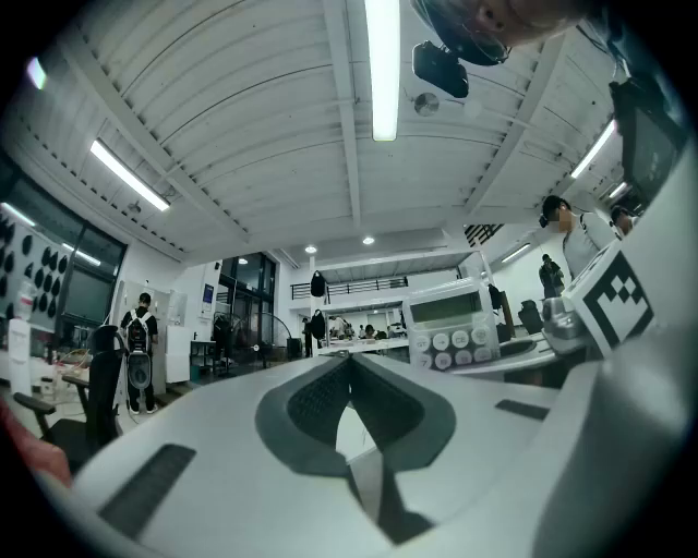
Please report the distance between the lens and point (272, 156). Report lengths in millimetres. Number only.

1411

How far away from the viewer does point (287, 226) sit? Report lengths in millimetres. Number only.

2561

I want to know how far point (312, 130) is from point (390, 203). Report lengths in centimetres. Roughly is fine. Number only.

147

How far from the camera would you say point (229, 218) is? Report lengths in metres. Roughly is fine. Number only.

2.12

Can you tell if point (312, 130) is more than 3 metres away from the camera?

No

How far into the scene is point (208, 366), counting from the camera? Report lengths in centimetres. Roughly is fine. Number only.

289

